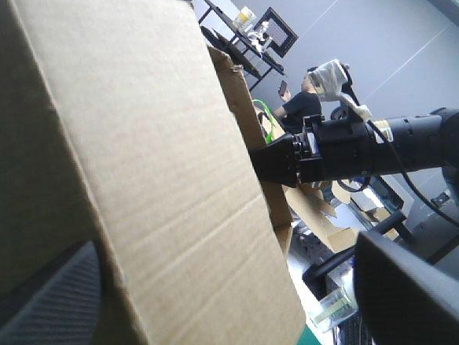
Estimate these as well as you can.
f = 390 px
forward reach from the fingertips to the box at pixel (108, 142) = 2.3 centimetres
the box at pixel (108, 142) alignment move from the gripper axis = Left: 3.9 centimetres and up: 3.2 centimetres
